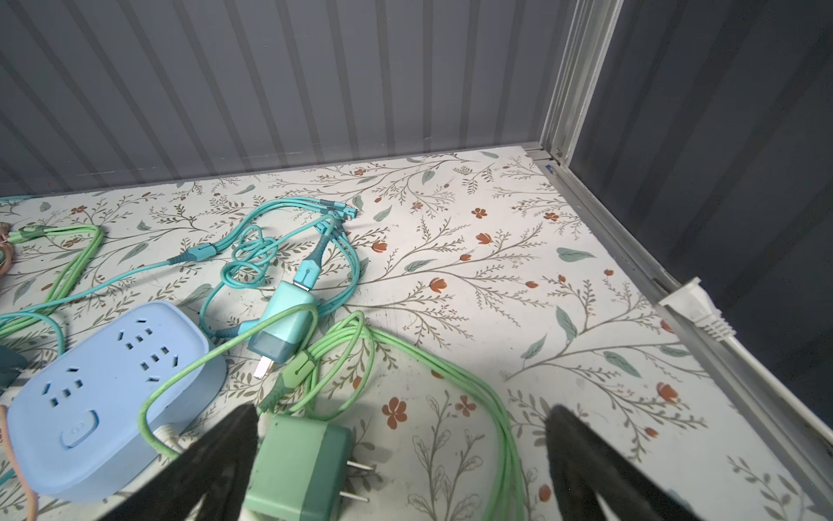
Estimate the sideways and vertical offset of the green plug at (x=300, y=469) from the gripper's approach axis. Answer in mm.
50 mm to the left, 72 mm down
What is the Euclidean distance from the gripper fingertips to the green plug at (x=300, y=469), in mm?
92 mm
